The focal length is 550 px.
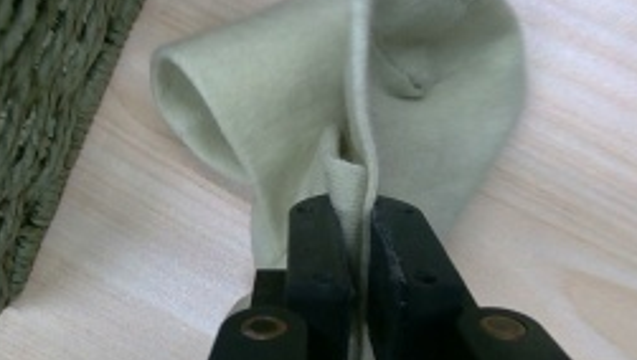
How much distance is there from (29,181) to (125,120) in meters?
0.032

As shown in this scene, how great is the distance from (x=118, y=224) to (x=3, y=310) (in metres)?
0.046

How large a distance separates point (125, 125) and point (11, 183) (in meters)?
0.037

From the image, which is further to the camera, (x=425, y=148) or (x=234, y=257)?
(x=234, y=257)

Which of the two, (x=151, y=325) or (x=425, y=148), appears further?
(x=151, y=325)

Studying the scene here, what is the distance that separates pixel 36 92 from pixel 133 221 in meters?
0.049

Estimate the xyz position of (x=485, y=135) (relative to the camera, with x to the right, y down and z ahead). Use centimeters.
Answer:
(3.3, -0.9, 11.1)

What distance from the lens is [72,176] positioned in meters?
0.164

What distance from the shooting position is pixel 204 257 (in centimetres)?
16.2

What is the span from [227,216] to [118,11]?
0.063 metres

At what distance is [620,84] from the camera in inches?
5.91

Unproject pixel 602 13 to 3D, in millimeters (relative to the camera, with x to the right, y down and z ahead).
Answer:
(75, -44, 149)

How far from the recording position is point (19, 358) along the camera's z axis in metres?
0.169

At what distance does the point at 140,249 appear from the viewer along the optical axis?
0.537 feet

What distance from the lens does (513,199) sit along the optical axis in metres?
0.154

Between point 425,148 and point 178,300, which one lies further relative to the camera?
point 178,300

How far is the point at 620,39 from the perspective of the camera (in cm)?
14.9

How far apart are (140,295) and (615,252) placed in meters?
0.137

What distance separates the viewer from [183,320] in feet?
0.538

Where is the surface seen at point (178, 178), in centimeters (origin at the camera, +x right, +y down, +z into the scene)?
(-4.1, 0.0, 16.1)

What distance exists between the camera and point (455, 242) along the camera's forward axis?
156 millimetres
